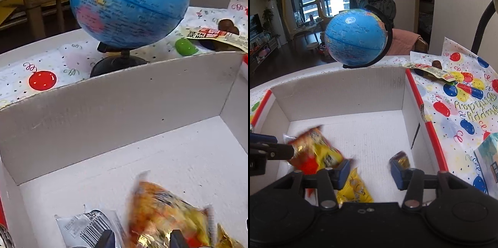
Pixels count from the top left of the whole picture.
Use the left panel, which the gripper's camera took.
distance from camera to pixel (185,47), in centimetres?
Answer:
Pixel (185,47) has a depth from the camera of 42.1 centimetres.
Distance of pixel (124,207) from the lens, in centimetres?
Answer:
Along the camera's viewing axis, pixel (124,207) is 26.9 centimetres out.
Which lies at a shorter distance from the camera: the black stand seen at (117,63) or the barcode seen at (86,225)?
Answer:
Looking at the black stand seen at (117,63) and the barcode seen at (86,225), what sits nearer the lens is the barcode.
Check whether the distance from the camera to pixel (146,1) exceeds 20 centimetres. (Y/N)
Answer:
Y
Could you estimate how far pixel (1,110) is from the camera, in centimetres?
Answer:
Pixel (1,110) sits 20.6 centimetres from the camera.
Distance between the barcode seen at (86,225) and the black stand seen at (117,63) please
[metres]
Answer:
The black stand seen at (117,63) lies at a distance from the barcode seen at (86,225) of about 0.247 metres.
